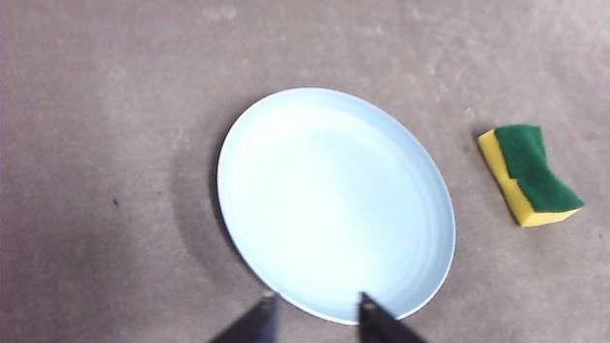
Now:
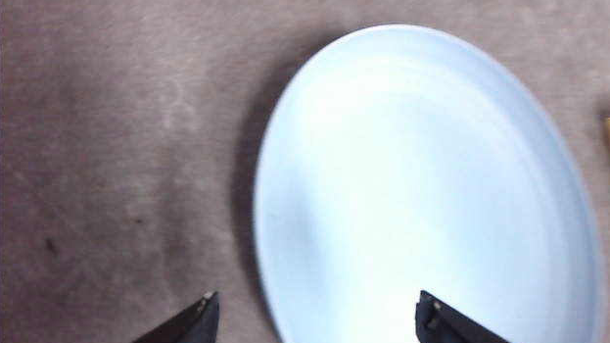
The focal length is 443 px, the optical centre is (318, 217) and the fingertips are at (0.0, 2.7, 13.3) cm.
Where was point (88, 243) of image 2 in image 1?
[134, 202]
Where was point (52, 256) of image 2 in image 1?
[116, 207]
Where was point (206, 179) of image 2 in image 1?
[195, 173]
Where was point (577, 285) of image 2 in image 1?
[442, 237]
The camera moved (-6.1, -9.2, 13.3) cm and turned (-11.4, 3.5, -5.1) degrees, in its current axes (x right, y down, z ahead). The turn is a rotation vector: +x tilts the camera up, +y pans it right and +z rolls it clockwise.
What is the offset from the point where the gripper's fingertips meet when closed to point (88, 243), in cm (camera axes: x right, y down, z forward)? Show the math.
In image 1: (134, 202)
Lens distortion: small
With the camera's turn undone = (134, 202) rotated by (11.4, -3.5, 5.1) degrees = (101, 91)
Parallax in y = 91 - 243 = -152 px
Pixels from centre = 91 - 217 = -126 px
Depth = (focal length * move down - pixels from centre * move ahead) / parallax = (443 * (-9.2) - (-126) * 13.3) / (-152) = (-4075.6 - (-1675.8)) / (-152) = -2399.8 / (-152) = 15.8 cm
Right of the camera = (x - centre x) * depth / focal length = (88 - 318) * 15.8 / 443 = -8.2 cm
Down from the camera = (y - centre y) * depth / focal length = (243 - 217) * 15.8 / 443 = 0.9 cm
From the fingertips = (right, down, depth) - fingertips = (-8.2, 0.9, 15.8) - (0.0, 2.7, 13.3) = (-8.2, -1.8, 2.5) cm
Between the fingers? no
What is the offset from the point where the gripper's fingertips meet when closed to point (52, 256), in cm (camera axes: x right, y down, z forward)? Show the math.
In image 1: (116, 207)
Lens distortion: small
With the camera's turn undone = (116, 207) rotated by (11.4, -3.5, 5.1) degrees = (82, 95)
Parallax in y = 95 - 256 = -161 px
Pixels from centre = 95 - 217 = -122 px
Depth = (focal length * move down - pixels from centre * move ahead) / parallax = (443 * (-9.2) - (-122) * 13.3) / (-161) = (-4075.6 - (-1622.6)) / (-161) = -2453 / (-161) = 15.2 cm
Right of the camera = (x - centre x) * depth / focal length = (52 - 318) * 15.2 / 443 = -9.1 cm
Down from the camera = (y - centre y) * depth / focal length = (256 - 217) * 15.2 / 443 = 1.3 cm
From the fingertips = (right, down, depth) - fingertips = (-9.1, 1.3, 15.2) - (0.0, 2.7, 13.3) = (-9.1, -1.4, 1.9) cm
Between the fingers? no
